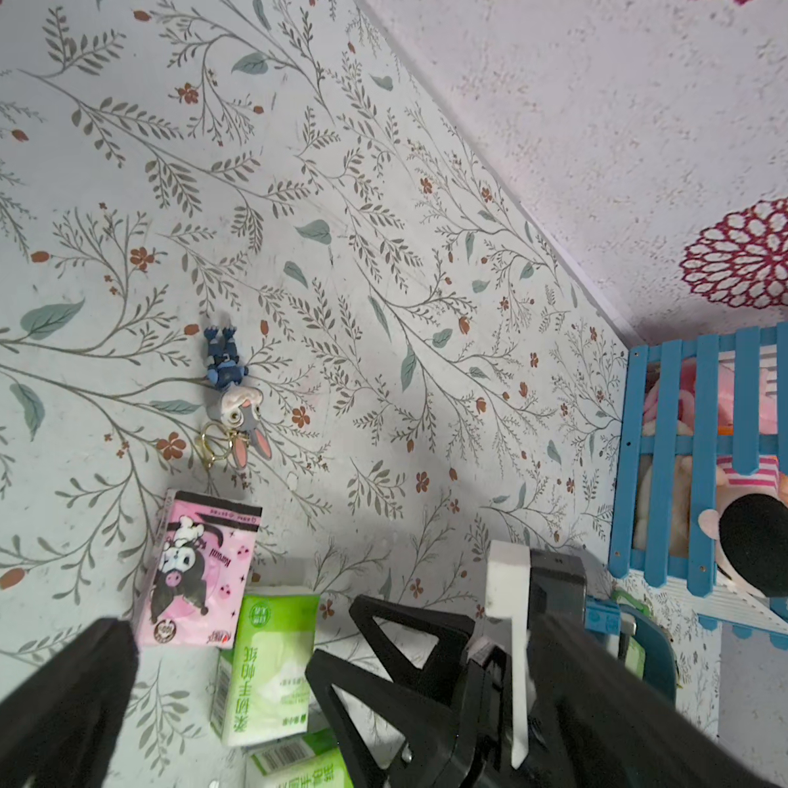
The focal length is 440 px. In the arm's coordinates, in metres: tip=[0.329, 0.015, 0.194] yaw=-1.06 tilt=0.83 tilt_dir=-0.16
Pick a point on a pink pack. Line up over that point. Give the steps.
Pink pack: at (201, 567)
Going straight down, the gripper lands at: (164, 533)
Error right in the image ≈ 0.019 m
Error up in the image ≈ -0.017 m
Image right, in the arm's axes = (cos(yaw), sin(yaw)) = (cos(-1.06), sin(-1.06)) = (0.489, -0.872)
Image up, in the arm's axes = (-sin(yaw), cos(yaw)) = (0.872, 0.489)
Move = error right × image right + error up × image up = 0.019 × (0.489, -0.872) + (-0.017) × (0.872, 0.489) = (-0.006, -0.025) m
Target = tip + move = (0.329, 0.015) + (-0.006, -0.025) = (0.323, -0.010) m
Length of the move = √((-0.006)² + (-0.025)²) = 0.026 m
Lined up to begin with (within 0.02 m)? 0.026 ≥ 0.02, so no
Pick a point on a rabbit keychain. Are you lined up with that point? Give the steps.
Rabbit keychain: at (232, 396)
Going straight down, the gripper lands at: (164, 533)
Error right in the image ≈ 0.034 m
Error up in the image ≈ 0.070 m
Image right, in the arm's axes = (cos(yaw), sin(yaw)) = (cos(-1.06), sin(-1.06)) = (0.489, -0.872)
Image up, in the arm's axes = (-sin(yaw), cos(yaw)) = (0.872, 0.489)
Move = error right × image right + error up × image up = 0.034 × (0.489, -0.872) + 0.070 × (0.872, 0.489) = (0.078, 0.005) m
Target = tip + move = (0.329, 0.015) + (0.078, 0.005) = (0.407, 0.020) m
Length of the move = √(0.078² + 0.005²) = 0.078 m
Lined up (within 0.02 m)? 0.078 ≥ 0.02, so no
